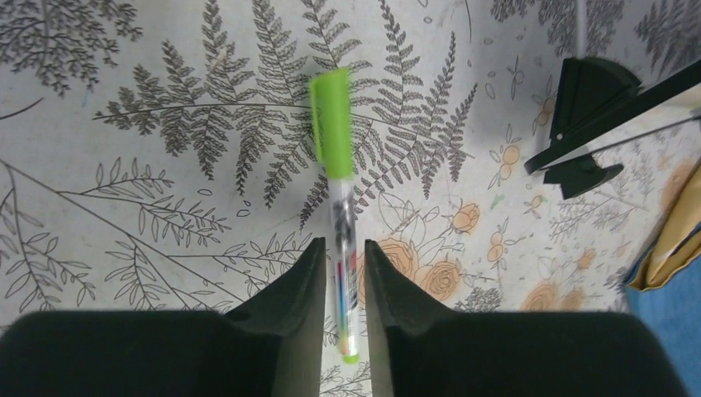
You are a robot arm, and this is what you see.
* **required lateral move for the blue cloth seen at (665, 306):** right
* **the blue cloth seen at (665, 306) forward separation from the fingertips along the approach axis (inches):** 2.0
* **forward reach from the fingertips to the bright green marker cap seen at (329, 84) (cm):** 3.7
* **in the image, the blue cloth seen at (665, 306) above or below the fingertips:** below
